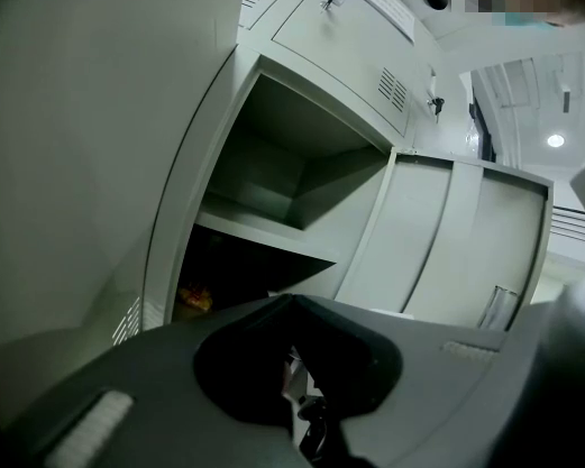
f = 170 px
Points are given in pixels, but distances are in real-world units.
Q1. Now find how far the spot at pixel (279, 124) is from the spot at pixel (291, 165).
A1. roughly 21.7 centimeters

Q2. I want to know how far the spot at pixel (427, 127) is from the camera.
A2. roughly 25.5 centimeters

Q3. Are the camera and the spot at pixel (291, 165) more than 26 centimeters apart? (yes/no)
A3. yes

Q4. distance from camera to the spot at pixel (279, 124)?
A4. roughly 36.5 centimeters

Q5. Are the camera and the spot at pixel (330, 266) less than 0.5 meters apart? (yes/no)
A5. yes

